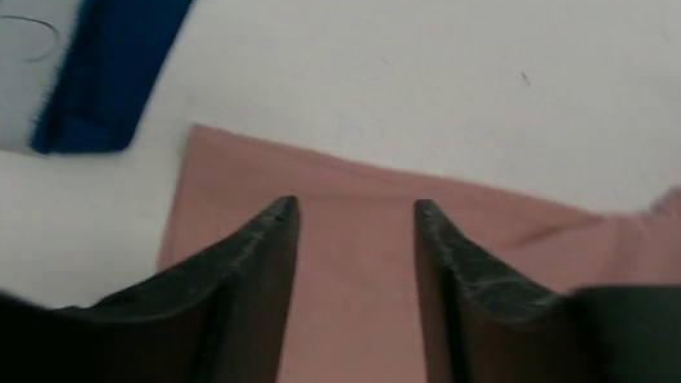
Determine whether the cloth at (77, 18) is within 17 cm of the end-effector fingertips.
No
